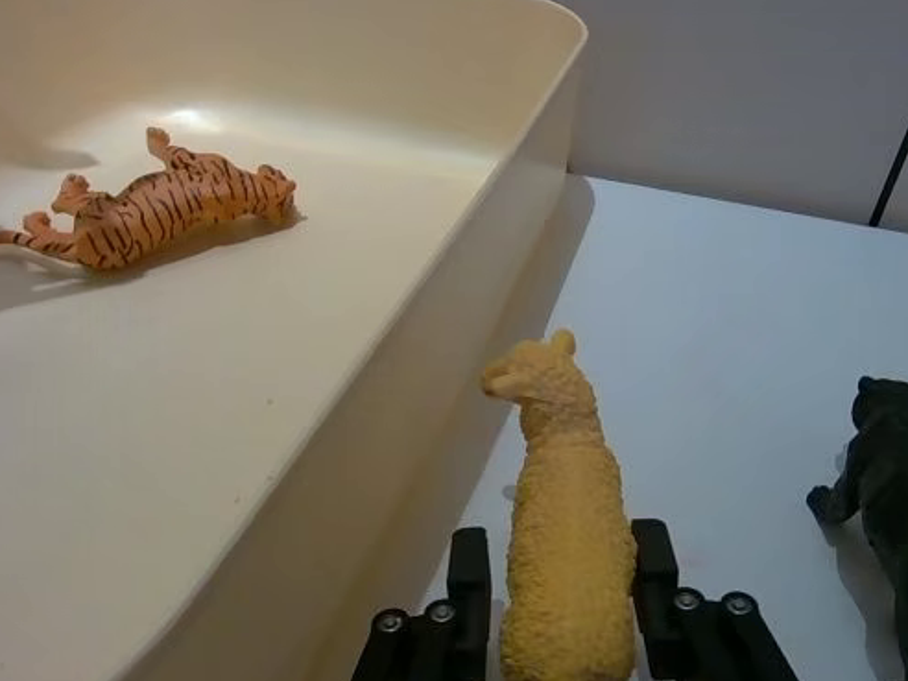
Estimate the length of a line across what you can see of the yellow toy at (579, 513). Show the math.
True size ≈ 2.6 cm
Edge pixels: (512, 517), (624, 511)
Size in pixels = √((624 - 512)² + (517 - 511)²) = 112 px
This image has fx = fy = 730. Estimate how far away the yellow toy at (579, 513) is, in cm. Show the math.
Depth = focal length × true size / size in pixels = 730 × 2.6 / 112 = 16.9 cm
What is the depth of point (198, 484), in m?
0.224
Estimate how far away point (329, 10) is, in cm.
33.7
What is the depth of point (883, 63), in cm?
31.8
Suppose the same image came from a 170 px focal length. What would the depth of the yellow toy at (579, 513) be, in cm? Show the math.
Depth = focal length × true size / size in pixels = 170 × 2.6 / 112 = 3.9 cm
